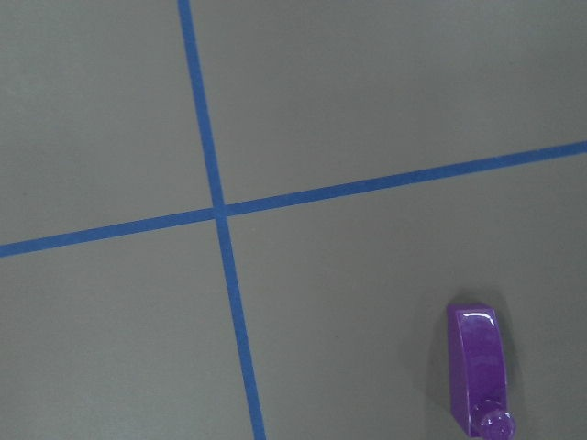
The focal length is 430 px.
Would the point at 149,165 be more than 20 cm from the camera in this shot?

yes

From this vantage point, how far off is the point at 393,174? [centimetres] No need to be exact.

36

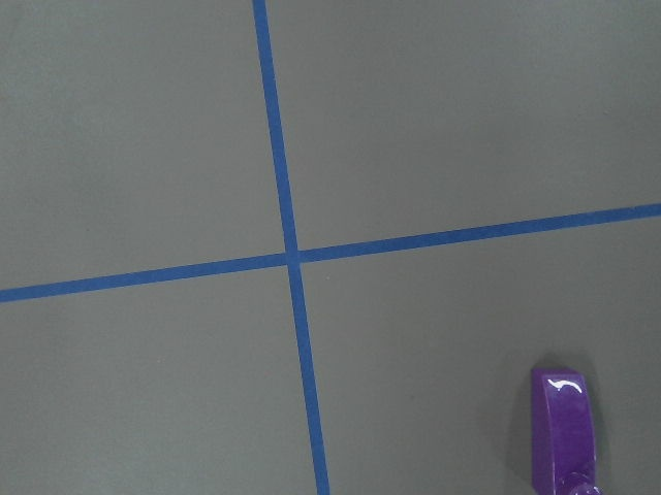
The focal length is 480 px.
Would the point at 205,318 be more than 89 cm from the camera in this shot?

no

From this vantage point, how far off is the point at 391,54? [centimetres] No need to be exact.

38

